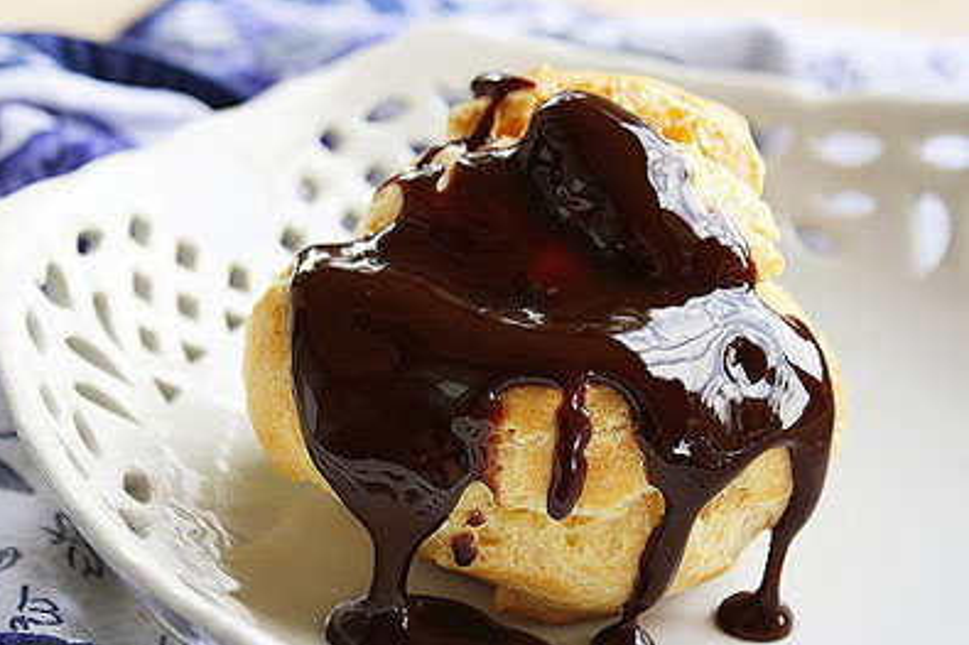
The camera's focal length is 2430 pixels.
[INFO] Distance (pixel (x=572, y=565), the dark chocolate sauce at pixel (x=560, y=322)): 2.9 centimeters
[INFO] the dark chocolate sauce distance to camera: 27.2 centimeters
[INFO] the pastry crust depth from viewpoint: 27.3 centimeters
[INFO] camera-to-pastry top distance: 30.5 centimeters
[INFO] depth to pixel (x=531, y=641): 28.1 centimeters
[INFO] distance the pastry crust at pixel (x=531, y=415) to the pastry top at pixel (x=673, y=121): 5.3 centimeters
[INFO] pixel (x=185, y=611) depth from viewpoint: 25.4 centimeters
